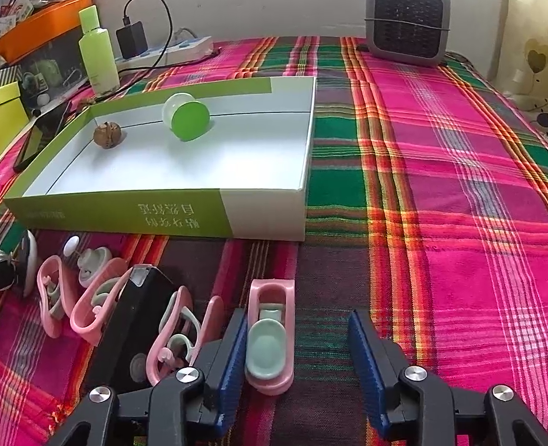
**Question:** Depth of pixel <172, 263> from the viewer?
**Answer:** 158 millimeters

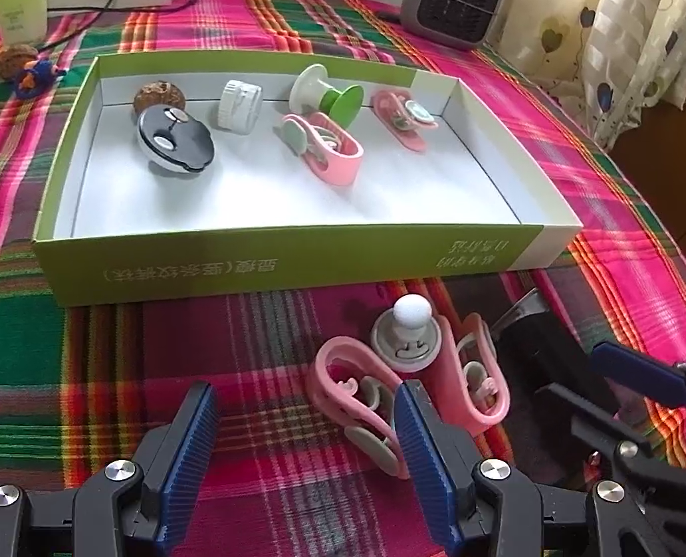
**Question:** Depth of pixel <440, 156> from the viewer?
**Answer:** 251 millimeters

